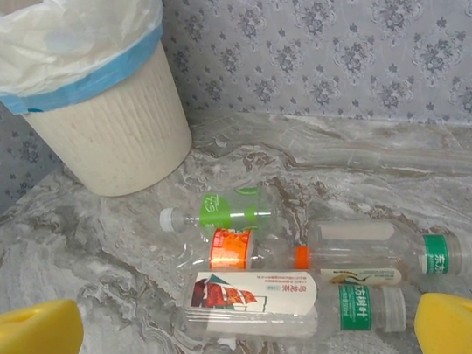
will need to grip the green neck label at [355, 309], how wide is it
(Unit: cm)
About 2.7 centimeters.
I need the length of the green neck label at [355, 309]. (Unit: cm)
I'd put the green neck label at [355, 309] at 3.8 centimeters.
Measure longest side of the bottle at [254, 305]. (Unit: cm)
I'd guess 20.2 centimeters.
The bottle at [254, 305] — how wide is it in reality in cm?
Probably around 6.0 centimeters.
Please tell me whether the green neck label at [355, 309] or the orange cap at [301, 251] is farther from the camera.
The orange cap is further away.
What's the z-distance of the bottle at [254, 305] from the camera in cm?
The bottle at [254, 305] sits about 31.1 centimeters away.
